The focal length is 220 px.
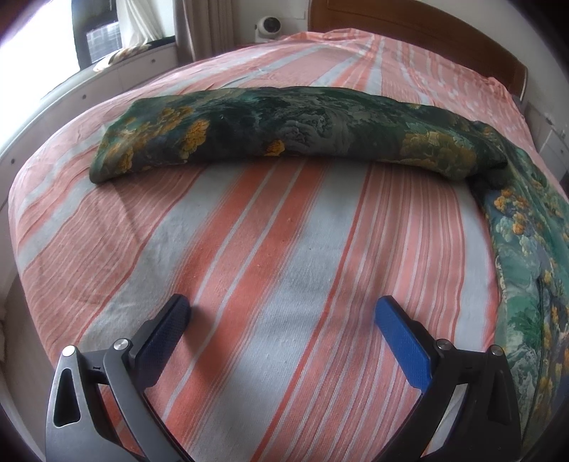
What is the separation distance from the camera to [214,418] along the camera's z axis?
0.068 m

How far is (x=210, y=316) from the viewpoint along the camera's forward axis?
9.6 cm

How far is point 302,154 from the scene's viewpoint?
0.138 metres

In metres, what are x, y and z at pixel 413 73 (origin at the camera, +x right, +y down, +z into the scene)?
(0.551, -0.689, 0.611)

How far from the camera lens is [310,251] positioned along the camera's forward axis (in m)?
0.118

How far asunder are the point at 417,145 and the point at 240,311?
15.5 centimetres

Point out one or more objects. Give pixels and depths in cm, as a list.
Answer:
- green garment (285, 124): 12.7 cm
- striped bed (270, 256): 11.6 cm

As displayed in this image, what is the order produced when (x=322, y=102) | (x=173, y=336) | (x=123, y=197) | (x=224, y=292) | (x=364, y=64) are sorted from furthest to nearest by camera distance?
(x=364, y=64) → (x=322, y=102) → (x=123, y=197) → (x=224, y=292) → (x=173, y=336)

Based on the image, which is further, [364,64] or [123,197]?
[364,64]

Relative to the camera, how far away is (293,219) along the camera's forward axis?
13.0cm

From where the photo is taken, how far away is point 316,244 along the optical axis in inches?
4.74

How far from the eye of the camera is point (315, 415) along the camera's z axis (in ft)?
0.232

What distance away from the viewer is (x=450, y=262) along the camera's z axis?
0.371 feet

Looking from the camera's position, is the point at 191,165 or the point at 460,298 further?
the point at 191,165

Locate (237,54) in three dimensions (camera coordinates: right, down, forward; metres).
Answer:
(-0.158, -0.649, 0.577)

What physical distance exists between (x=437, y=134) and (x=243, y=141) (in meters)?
0.148

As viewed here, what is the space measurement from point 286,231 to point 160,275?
2.95 inches

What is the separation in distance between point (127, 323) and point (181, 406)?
0.052 m
